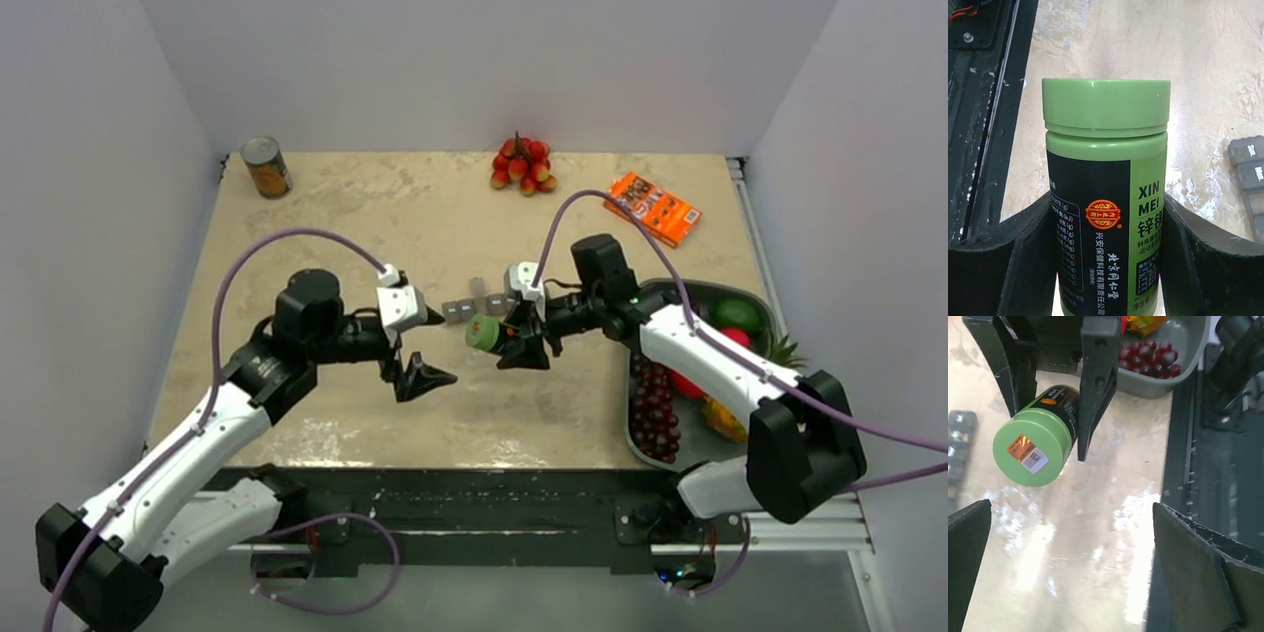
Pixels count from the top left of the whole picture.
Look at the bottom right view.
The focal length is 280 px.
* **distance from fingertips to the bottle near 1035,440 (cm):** 5
